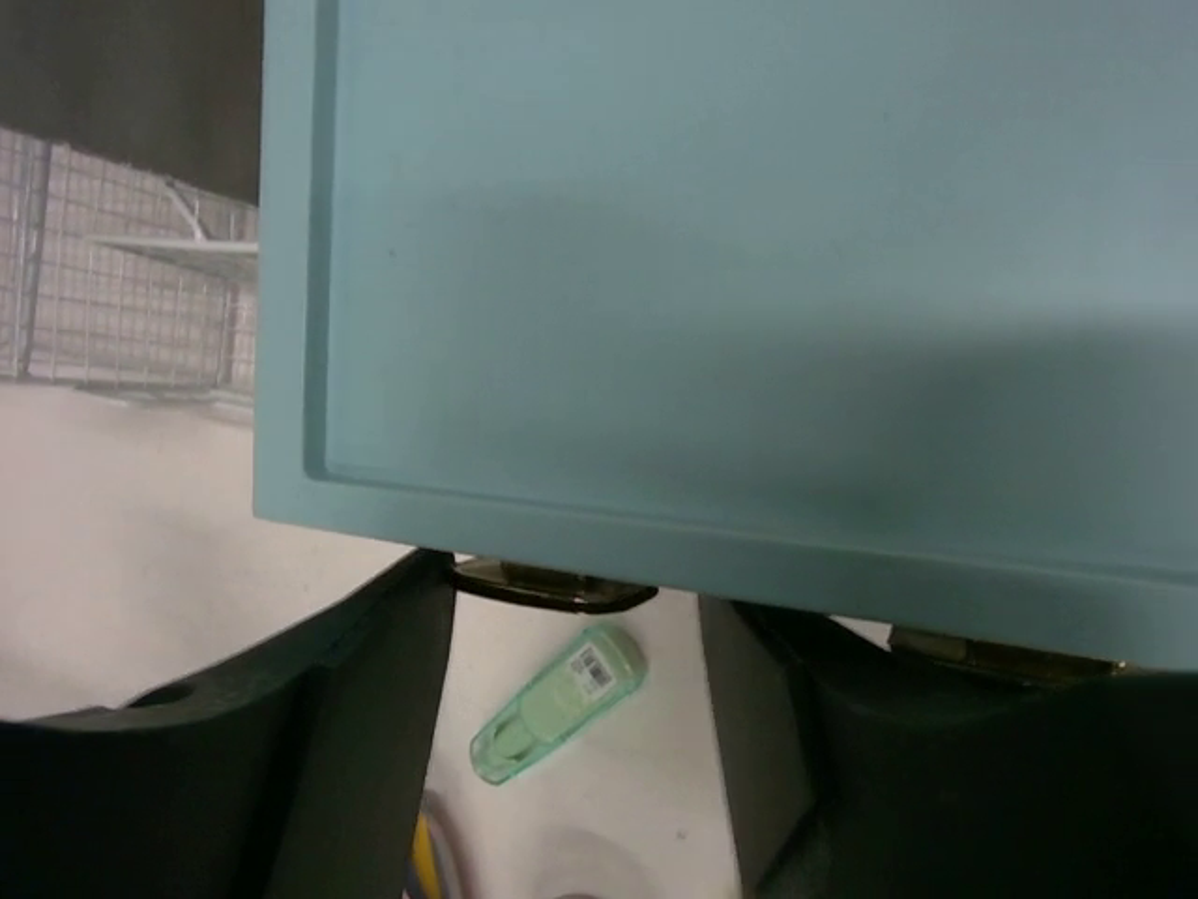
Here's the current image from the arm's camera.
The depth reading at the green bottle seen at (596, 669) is 25.0 centimetres.
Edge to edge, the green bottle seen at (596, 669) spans 2.4 centimetres.
